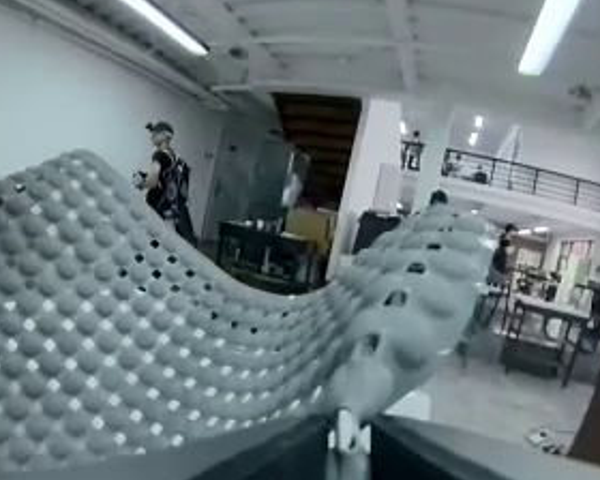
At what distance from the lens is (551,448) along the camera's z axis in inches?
47.98

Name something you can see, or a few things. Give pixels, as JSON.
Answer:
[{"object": "bath mat", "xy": [93, 333]}]

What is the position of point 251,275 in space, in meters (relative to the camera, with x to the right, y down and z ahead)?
(-0.537, 0.389, 3.594)

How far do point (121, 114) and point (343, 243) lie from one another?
10.321 ft

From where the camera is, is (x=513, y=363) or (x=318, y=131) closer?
(x=513, y=363)

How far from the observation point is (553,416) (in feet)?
5.895

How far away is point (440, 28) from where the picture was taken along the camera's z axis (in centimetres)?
221.0

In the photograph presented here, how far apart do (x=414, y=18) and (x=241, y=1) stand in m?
1.509

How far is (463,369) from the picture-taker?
2664 mm

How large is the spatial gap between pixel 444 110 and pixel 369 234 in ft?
5.127

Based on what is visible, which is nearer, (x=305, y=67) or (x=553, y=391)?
(x=553, y=391)

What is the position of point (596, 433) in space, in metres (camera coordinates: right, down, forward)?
(1.096, 0.744, 0.793)

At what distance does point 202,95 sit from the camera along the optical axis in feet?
13.598

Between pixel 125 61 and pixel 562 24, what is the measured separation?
419.2cm

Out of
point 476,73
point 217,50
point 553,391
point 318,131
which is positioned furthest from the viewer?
point 318,131

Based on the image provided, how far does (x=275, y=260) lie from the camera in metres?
3.785

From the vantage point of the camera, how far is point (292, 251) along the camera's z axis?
342.3cm

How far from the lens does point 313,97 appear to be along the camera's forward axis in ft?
13.293
